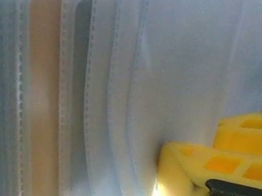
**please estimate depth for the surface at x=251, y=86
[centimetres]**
Approximately 17.0 centimetres.

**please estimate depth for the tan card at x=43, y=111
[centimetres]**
Approximately 9.4 centimetres.

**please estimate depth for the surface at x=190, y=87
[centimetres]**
Approximately 13.2 centimetres.

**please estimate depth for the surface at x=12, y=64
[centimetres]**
Approximately 8.6 centimetres.

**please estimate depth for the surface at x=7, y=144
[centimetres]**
Approximately 9.3 centimetres.

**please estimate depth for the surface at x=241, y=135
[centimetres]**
Approximately 13.7 centimetres.

